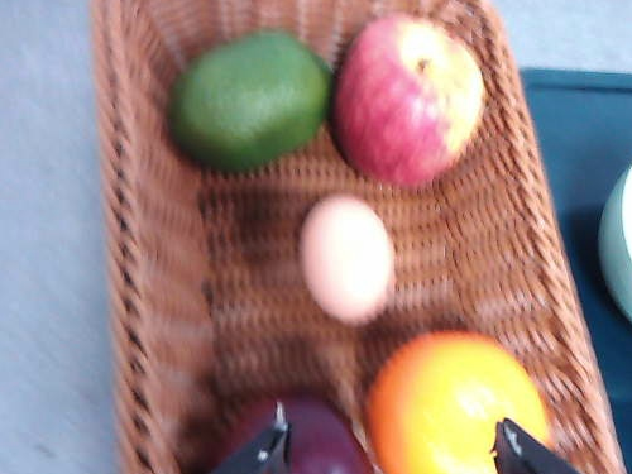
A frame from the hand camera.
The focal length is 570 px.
Comparing how far the brown wicker basket and the pale egg are from the camera, the nearer is the brown wicker basket.
The physical width of the pale egg comes out to 4.3 centimeters.
To grasp the red-yellow apple, the gripper must open about 7.0 centimeters.
In this image, the depth of the green fruit is roughly 24.9 centimeters.
